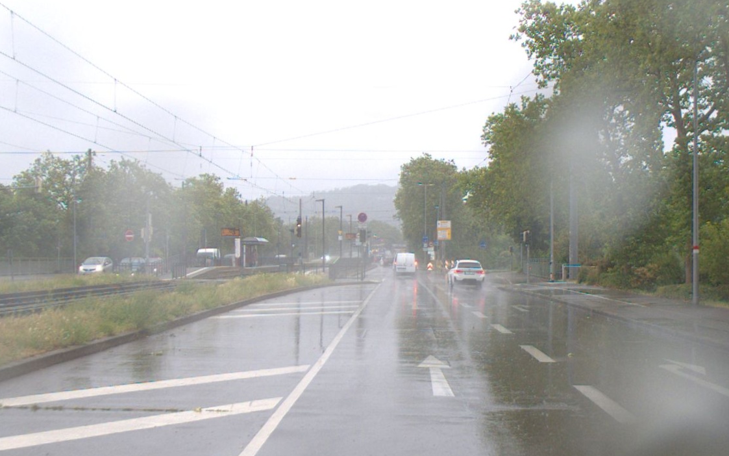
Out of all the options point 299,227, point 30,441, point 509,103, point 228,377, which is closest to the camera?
point 30,441

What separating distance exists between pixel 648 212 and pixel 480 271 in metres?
10.7

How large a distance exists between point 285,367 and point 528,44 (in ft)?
118

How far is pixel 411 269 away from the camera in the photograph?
7622cm

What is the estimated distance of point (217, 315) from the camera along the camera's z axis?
25.5 m

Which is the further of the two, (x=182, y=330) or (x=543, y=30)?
(x=543, y=30)

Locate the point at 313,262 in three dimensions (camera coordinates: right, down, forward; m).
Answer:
(-2.85, 1.84, 59.77)

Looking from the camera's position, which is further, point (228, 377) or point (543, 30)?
point (543, 30)

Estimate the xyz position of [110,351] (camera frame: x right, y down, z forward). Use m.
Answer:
(-3.87, 1.80, 16.31)

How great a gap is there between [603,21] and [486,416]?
1960 centimetres

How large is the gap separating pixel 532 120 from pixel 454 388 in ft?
112

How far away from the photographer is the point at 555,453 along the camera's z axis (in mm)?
8235

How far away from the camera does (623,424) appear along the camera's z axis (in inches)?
388

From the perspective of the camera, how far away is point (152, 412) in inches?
413

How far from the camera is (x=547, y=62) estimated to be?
47441 millimetres

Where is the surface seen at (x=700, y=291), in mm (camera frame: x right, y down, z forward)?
(10498, 1910, 32172)

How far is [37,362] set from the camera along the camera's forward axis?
1373cm

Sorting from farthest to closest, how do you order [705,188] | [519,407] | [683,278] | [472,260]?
[472,260] → [683,278] → [705,188] → [519,407]

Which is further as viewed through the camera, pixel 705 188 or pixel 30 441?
pixel 705 188

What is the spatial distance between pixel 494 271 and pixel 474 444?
150 ft

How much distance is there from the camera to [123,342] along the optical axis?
695 inches

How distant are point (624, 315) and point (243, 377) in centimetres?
1633

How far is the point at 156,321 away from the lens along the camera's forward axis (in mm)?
20623
